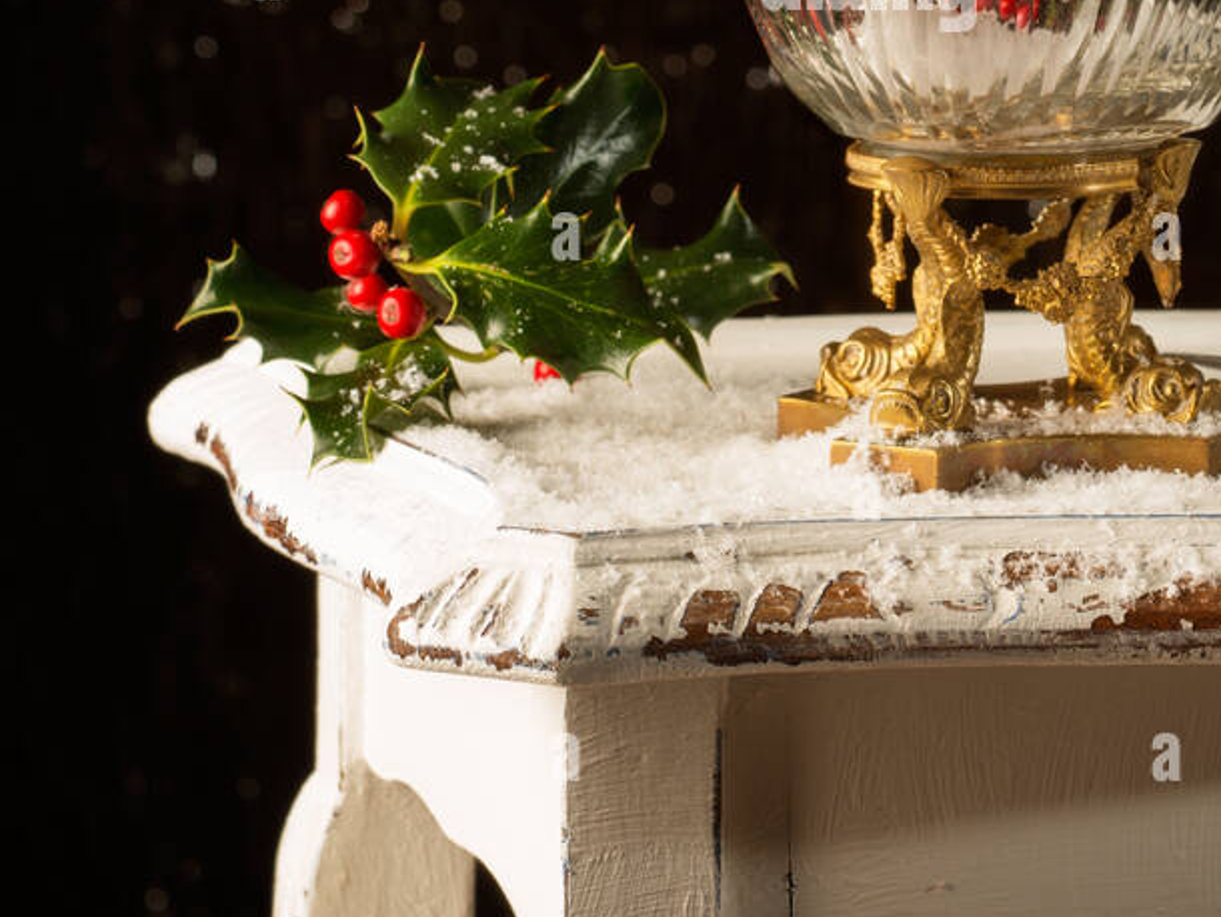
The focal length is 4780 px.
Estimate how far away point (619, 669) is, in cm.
94.3
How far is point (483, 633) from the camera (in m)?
0.945
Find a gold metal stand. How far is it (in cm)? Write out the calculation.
Position in the image: (1051, 291)
Edge pixels: (779, 401), (1175, 295)
Apparent span = √((1175 − 779)² + (401 − 295)²) = 410 px
Real span ≈ 9.0 cm
Depth = focal length × real span / apparent span = 4780 × 9.0 / 410 = 104.9 cm
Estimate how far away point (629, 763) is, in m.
0.959
